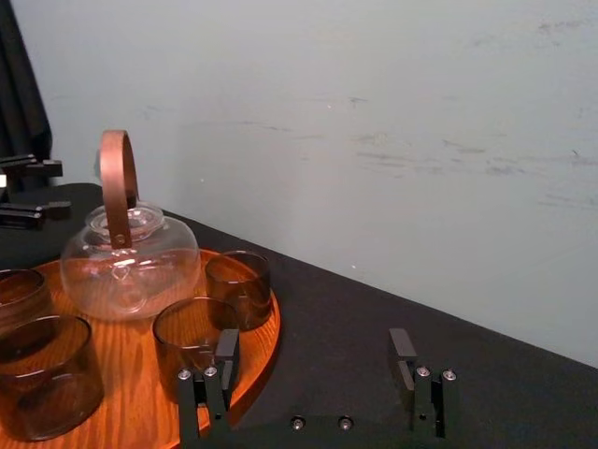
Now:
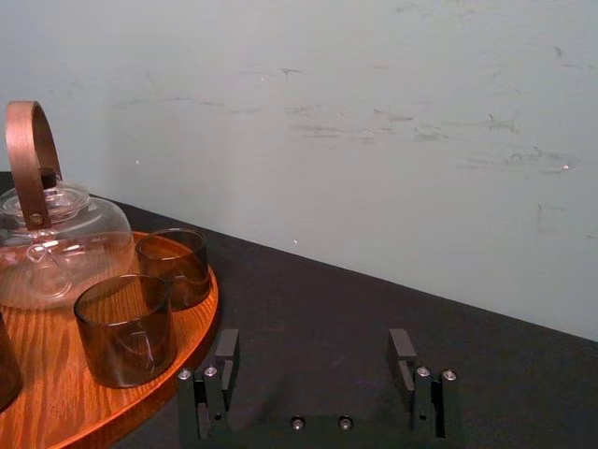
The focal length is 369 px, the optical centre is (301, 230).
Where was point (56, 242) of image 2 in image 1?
[134, 260]
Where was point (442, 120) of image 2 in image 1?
[517, 153]
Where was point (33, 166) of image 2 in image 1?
[121, 192]
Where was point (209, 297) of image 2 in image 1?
[270, 321]
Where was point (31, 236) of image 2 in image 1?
[114, 254]
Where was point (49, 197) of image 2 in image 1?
[129, 217]
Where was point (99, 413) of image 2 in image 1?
[171, 431]
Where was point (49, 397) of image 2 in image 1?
[126, 408]
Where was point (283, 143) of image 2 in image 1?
[347, 169]
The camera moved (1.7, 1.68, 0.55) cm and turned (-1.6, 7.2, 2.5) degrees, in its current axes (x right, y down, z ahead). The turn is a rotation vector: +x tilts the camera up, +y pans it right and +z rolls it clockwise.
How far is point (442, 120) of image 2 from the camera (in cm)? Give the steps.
Same point in image 1: (517, 153)
Lens distortion: small
Without the rotation = (517, 153) rotated by (1.6, -7.2, -2.5) degrees = (456, 139)
Parallax in y = 139 - 120 = 19 px
Pixels from centre = 139 - 230 = -91 px
Depth = (focal length * move down - pixels from centre * move ahead) / parallax = (369 * 1.68 - (-91) * 0.55) / 19 = (619.92 - (-50.05)) / 19 = 669.97 / 19 = 35.3 cm
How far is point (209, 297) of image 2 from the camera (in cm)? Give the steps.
Same point in image 1: (270, 321)
Lens distortion: small
Without the rotation = (270, 321) rotated by (1.6, -7.2, -2.5) degrees = (227, 314)
Parallax in x = 227 - 209 = 18 px
Pixels from centre = 227 - 301 = -74 px
Depth = (focal length * move right - pixels from centre * move ahead) / parallax = (369 * 1.7 - (-74) * 0.55) / 18 = (627.3 - (-40.7)) / 18 = 668 / 18 = 37.1 cm
